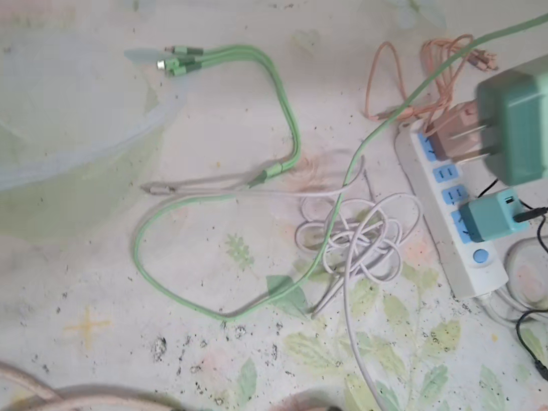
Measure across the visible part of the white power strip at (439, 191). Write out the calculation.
Physical size ≈ 18.5 cm
Edges: (411, 125), (484, 293)
Size in the image = √((484 − 411)² + (293 − 125)²) = 183 px
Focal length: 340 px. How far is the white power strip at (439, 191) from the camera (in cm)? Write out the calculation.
Depth = focal length × physical size ÷ size in the image = 340 × 18.5 ÷ 183 = 34.4 cm
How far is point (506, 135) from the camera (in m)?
0.134
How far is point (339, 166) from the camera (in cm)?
37.5
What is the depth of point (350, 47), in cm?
42.1
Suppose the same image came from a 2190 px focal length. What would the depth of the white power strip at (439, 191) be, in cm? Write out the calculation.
Depth = focal length × physical size ÷ size in the image = 2190 × 18.5 ÷ 183 = 221.4 cm
